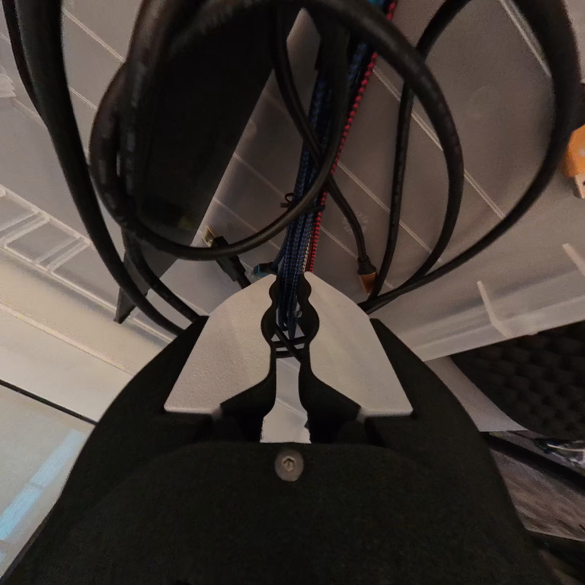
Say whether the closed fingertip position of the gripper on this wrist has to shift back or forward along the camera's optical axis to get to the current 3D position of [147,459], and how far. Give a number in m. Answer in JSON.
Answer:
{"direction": "back", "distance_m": 0.091}

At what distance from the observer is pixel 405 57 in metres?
0.05

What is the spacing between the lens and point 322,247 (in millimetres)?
162

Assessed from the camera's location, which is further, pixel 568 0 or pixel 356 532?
pixel 568 0

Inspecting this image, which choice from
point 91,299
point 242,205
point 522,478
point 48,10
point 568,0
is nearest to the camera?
point 48,10

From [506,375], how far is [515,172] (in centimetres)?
14.1

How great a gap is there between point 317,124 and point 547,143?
0.300 ft

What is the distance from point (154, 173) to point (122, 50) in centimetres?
10.0

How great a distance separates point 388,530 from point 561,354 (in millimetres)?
181

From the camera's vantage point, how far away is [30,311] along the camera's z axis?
11.5 cm

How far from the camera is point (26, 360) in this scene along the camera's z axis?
1.78 metres

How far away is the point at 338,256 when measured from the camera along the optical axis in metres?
0.16

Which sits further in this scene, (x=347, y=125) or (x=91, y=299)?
(x=91, y=299)

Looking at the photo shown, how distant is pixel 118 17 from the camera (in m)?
0.11

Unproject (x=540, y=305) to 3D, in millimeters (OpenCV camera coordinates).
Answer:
(97, 5, 96)

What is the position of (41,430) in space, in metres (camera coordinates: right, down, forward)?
(-1.762, 0.965, 1.721)

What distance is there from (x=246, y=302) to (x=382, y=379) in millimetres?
59

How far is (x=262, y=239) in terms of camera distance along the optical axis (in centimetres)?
9.2

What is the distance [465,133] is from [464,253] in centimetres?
5.4

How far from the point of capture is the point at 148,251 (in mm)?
93

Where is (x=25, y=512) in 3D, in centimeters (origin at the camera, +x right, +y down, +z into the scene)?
(-168.1, 138.2, 154.3)

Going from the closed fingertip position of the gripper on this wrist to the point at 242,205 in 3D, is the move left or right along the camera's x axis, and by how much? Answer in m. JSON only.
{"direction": "left", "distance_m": 0.031}

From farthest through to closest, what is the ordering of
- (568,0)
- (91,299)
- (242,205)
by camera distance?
(242,205)
(91,299)
(568,0)

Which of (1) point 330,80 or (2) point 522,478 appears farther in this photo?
(2) point 522,478

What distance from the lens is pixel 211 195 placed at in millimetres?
138

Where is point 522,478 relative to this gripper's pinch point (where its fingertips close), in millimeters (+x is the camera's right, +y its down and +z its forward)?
(1778, 1442, 1748)

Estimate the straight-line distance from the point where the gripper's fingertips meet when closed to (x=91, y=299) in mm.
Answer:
106
